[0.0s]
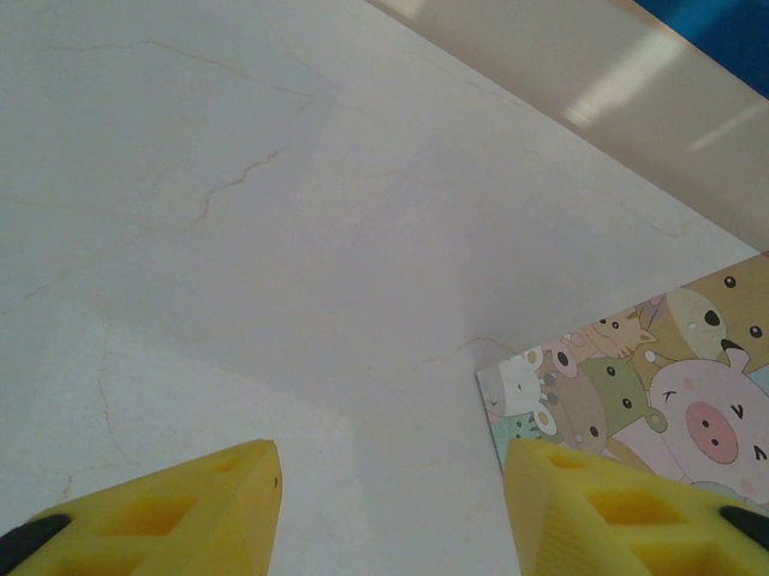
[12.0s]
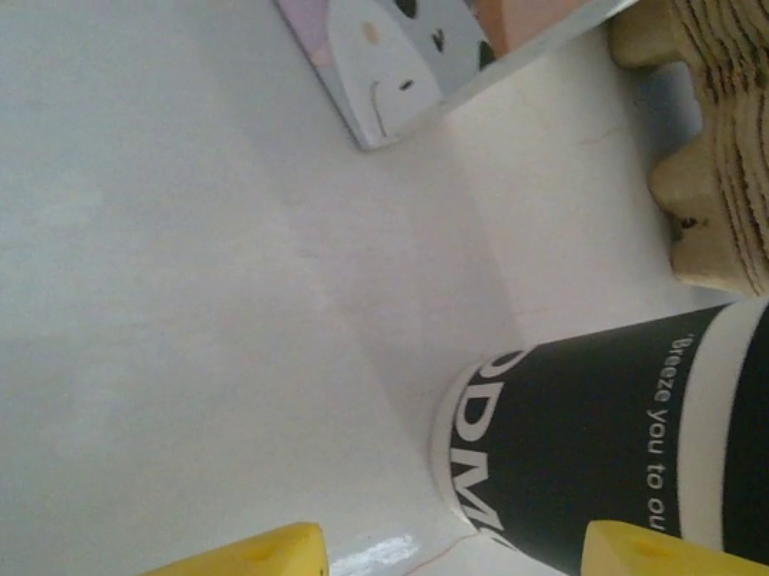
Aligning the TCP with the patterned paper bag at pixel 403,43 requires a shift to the left.
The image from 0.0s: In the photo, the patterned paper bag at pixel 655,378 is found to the right of the gripper.
